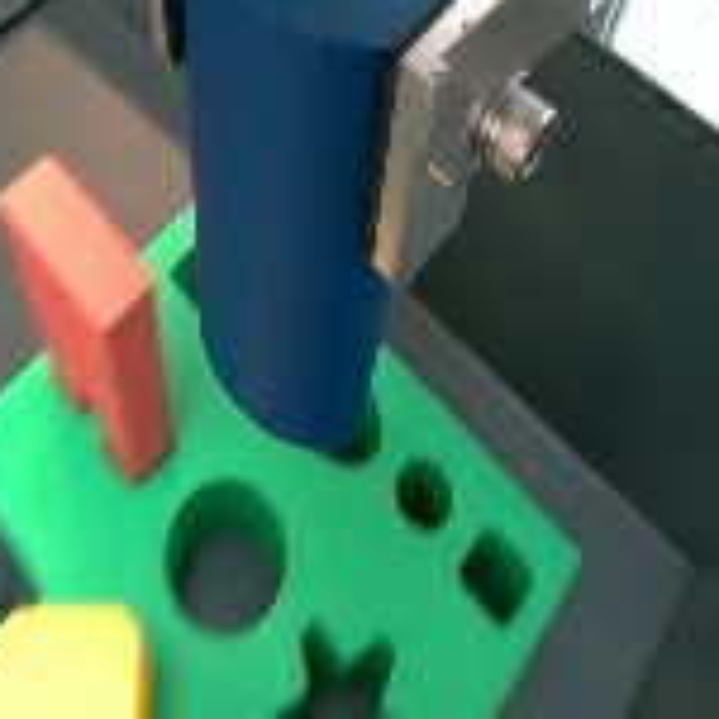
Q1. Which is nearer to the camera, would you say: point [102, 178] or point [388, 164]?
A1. point [388, 164]

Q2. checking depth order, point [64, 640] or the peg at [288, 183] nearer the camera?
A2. the peg at [288, 183]

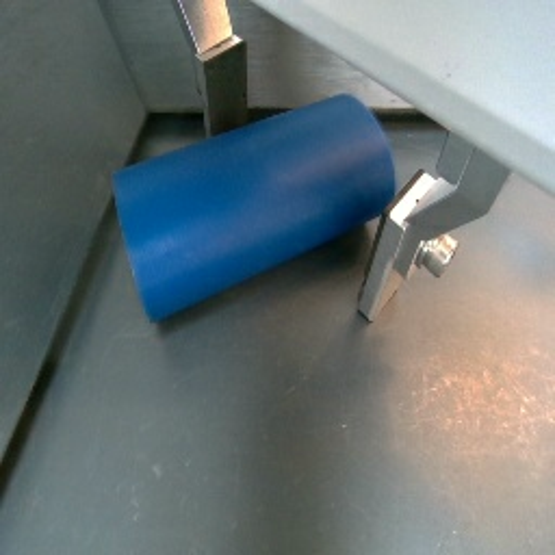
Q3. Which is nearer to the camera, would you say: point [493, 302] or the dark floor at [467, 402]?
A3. the dark floor at [467, 402]

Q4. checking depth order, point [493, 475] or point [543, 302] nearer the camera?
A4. point [493, 475]

